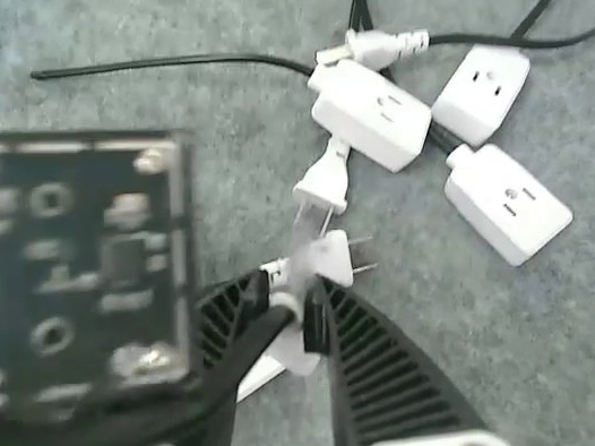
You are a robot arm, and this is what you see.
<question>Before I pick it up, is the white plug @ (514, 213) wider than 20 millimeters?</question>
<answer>Yes.</answer>
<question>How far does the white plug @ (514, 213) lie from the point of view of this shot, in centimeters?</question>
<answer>21.9 centimeters.</answer>
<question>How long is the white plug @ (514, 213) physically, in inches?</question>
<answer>2.2 inches.</answer>
